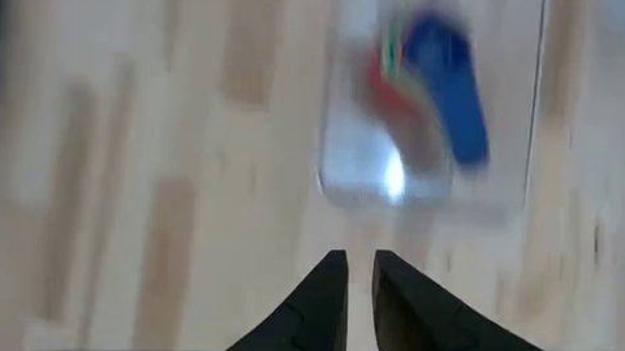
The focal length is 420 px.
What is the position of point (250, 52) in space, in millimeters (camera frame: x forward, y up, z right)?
(385, 110, -55)

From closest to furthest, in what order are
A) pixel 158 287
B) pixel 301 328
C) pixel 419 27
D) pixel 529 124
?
pixel 301 328
pixel 419 27
pixel 158 287
pixel 529 124

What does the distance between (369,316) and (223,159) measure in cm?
19.6

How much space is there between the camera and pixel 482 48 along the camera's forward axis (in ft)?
1.345

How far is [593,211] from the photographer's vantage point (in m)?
0.414

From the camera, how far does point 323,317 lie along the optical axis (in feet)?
0.222

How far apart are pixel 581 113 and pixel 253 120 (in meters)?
0.325

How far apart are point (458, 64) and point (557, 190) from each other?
18.3 cm

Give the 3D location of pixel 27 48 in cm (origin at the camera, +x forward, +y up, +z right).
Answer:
(36.5, 10.8, -24.2)

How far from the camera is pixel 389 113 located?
1.301 feet

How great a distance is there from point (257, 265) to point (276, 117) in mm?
135

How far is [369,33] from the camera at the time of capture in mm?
398

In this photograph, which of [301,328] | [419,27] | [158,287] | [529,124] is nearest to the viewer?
[301,328]

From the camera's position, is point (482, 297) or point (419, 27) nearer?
point (419, 27)

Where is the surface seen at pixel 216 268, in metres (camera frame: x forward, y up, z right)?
(0.372, -0.083, -0.085)

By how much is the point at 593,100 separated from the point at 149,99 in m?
0.428

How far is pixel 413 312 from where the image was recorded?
2.83 inches

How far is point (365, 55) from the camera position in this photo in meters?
0.397

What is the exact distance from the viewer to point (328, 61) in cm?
39.3

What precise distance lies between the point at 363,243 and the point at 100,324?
0.793 feet

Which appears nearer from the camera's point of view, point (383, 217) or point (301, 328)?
point (301, 328)

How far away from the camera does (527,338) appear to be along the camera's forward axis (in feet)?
1.312

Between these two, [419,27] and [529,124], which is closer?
[419,27]
